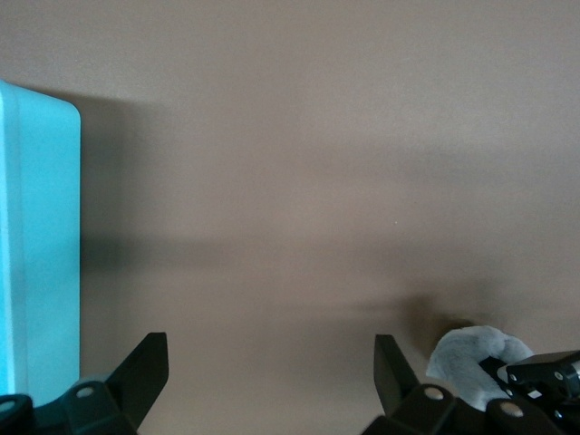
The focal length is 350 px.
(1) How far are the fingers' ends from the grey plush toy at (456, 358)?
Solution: It's 23.7 centimeters.
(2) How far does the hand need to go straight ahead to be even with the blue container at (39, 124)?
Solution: Around 6.4 centimeters to go.
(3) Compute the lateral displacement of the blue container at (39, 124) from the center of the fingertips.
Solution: Around 14.8 centimeters to the left.
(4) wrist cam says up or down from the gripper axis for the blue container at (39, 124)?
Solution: Up in the wrist-cam view.
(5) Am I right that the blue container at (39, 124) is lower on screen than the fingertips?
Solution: No.
